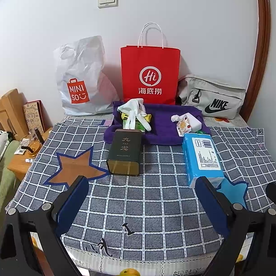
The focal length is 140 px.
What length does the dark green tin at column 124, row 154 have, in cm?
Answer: Approximately 12.9 cm.
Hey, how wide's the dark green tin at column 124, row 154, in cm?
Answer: Approximately 8.1 cm.
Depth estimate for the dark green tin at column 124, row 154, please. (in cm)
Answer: Approximately 33.3 cm.
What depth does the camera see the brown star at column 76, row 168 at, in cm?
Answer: Approximately 36.2 cm.
